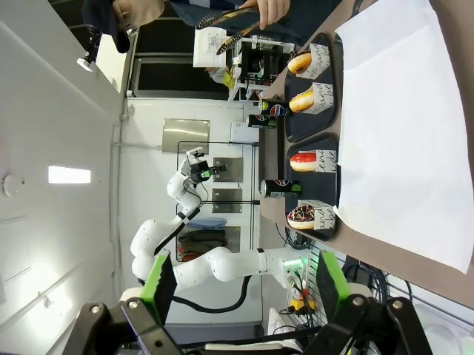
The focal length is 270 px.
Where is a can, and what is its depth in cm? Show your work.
Location: (270, 188)
Opposite edges: (261, 188), (301, 188)
Apparent span = 301 - 261 = 40 px
Physical span ≈ 12.3 cm
Depth = focal length × physical span / apparent span = 270 × 12.3 / 40 = 83.0 cm
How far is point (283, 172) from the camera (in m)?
0.96
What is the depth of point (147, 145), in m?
4.22
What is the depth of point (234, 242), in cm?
414.2
